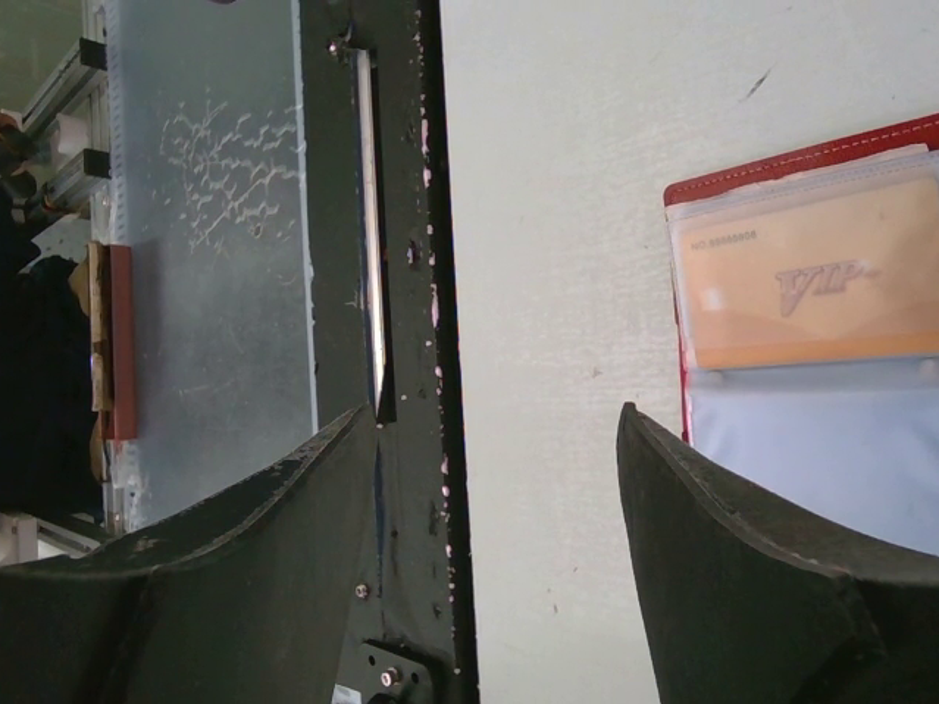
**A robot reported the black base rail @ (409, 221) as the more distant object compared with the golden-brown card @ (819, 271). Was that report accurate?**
yes

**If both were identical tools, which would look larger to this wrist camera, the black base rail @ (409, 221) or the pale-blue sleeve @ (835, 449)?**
the pale-blue sleeve

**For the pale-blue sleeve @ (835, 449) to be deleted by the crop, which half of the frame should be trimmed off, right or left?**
right

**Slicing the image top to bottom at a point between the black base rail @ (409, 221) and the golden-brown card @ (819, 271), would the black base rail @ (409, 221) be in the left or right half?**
left

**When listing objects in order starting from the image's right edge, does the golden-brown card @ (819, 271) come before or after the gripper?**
before

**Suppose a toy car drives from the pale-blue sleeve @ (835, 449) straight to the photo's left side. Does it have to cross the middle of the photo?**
yes

